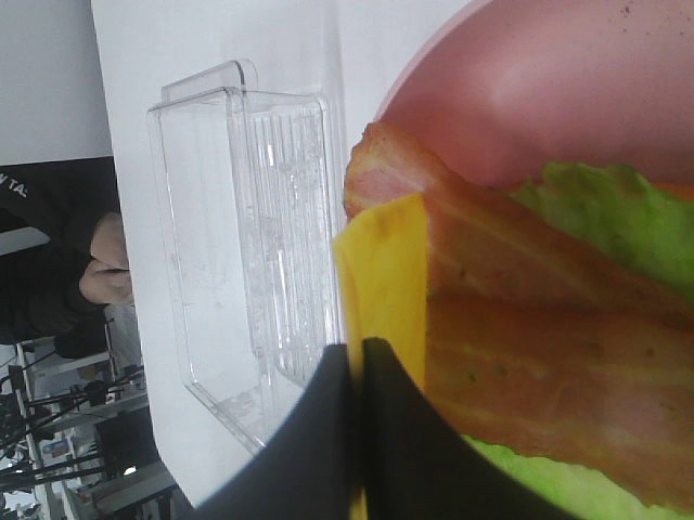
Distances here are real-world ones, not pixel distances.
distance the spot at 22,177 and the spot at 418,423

36.5 inches

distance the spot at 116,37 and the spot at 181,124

9.9 inches

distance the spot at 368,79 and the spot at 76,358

157.1 inches

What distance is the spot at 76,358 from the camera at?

144.7 inches

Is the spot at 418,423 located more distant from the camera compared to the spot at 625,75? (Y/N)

N

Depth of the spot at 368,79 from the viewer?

9.2 inches

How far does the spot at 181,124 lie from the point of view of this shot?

14.1 inches

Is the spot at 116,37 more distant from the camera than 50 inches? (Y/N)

N

